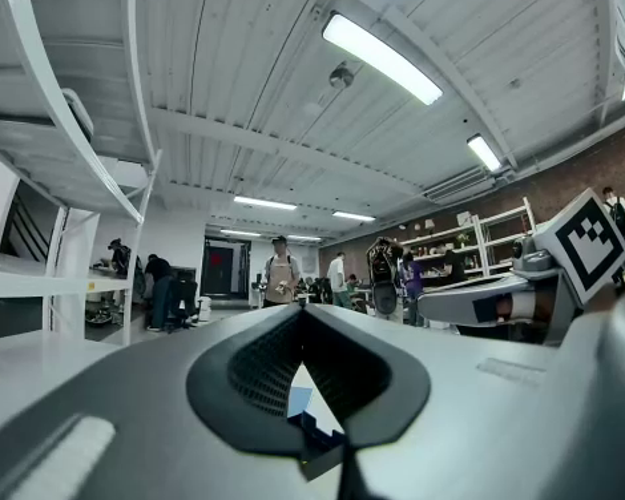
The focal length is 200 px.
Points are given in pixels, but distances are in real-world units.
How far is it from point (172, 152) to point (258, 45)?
81.65 inches

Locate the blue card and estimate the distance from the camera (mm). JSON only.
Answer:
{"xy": [297, 395], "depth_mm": 511}

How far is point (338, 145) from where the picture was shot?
99.35 inches

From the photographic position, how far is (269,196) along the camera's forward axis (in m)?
3.999

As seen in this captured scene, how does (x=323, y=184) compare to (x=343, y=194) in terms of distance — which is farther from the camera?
(x=343, y=194)

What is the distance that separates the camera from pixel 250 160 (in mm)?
2745

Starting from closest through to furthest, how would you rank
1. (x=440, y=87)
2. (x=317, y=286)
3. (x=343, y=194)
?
(x=440, y=87) → (x=343, y=194) → (x=317, y=286)

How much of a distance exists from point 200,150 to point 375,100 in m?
2.440

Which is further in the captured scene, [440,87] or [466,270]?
[466,270]

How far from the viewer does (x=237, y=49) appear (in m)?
1.084

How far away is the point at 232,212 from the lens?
450.2 cm

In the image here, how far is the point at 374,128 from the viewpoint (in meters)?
2.189

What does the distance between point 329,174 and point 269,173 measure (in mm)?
1037

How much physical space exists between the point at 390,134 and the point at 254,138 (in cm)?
179.8

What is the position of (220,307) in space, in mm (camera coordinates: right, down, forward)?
(-2451, 1633, 5138)

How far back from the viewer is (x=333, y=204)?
4.538 meters

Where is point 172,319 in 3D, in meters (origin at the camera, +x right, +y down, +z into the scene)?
(-2.646, 1.455, 3.371)

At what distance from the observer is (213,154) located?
251.1cm
